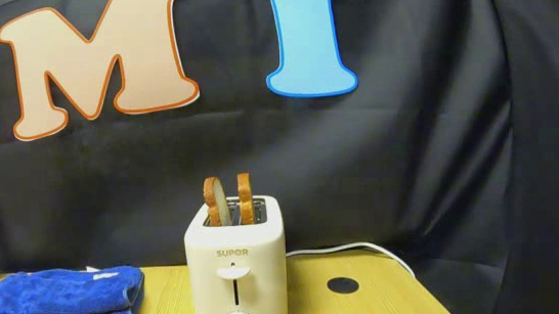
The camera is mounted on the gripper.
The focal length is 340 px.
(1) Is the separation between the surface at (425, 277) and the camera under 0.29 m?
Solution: No
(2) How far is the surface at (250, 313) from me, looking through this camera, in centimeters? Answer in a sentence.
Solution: From where the picture was taken, the surface at (250, 313) is about 35.2 cm away.
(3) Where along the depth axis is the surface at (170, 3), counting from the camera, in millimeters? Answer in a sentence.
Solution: Relative to the camera, the surface at (170, 3) sits at a depth of 549 mm.
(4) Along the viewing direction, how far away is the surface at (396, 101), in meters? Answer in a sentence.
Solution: Measured from the camera, the surface at (396, 101) is 0.584 m away.
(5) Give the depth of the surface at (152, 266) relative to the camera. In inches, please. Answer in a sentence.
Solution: The distance from the camera to the surface at (152, 266) is 24.2 in.
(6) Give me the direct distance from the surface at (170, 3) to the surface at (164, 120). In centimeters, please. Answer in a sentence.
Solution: The actual distance between the surface at (170, 3) and the surface at (164, 120) is close to 27.0 cm.
